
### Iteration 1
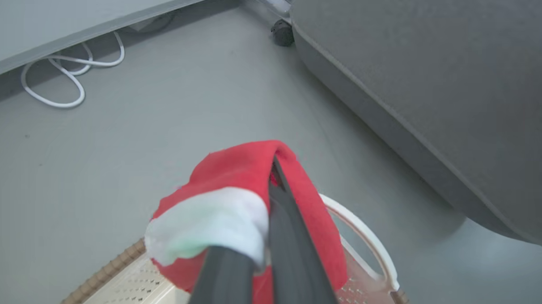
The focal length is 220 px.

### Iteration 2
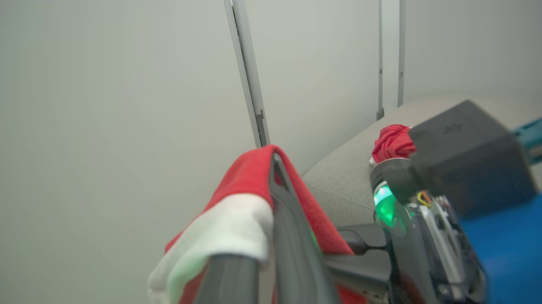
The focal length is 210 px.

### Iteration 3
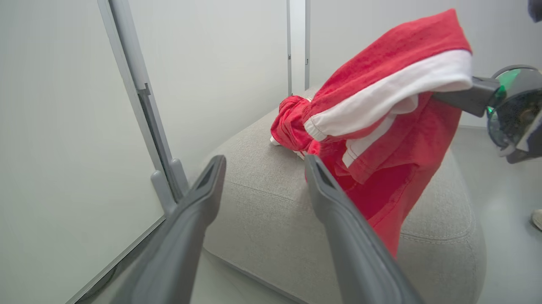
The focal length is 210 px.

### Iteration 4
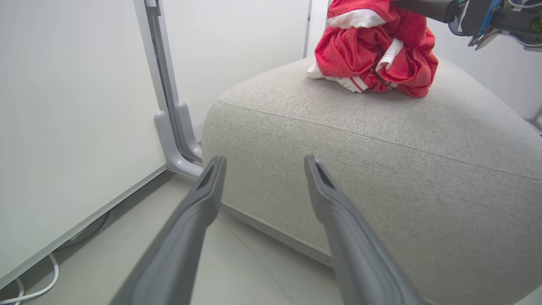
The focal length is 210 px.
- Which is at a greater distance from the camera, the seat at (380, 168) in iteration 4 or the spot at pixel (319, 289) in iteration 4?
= spot at pixel (319, 289) in iteration 4
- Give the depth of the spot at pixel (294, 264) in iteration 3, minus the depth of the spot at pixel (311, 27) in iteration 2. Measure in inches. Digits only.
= -20.0
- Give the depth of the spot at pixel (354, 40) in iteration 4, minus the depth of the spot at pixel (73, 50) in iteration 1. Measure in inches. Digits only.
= -5.9
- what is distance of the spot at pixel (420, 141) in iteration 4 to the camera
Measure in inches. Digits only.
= 9.8
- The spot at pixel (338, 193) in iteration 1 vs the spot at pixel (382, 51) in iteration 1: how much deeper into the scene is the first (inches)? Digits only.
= 4.0
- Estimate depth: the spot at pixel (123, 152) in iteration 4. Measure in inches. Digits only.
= 19.8
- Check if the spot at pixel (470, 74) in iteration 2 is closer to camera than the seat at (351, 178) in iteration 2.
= no
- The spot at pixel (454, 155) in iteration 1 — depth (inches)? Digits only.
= 11.7
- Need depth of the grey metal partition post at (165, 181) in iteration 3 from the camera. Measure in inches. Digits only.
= 27.6
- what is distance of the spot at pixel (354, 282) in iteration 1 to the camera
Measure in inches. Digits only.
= 9.3
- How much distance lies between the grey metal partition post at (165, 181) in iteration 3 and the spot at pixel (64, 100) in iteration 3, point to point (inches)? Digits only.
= 14.3
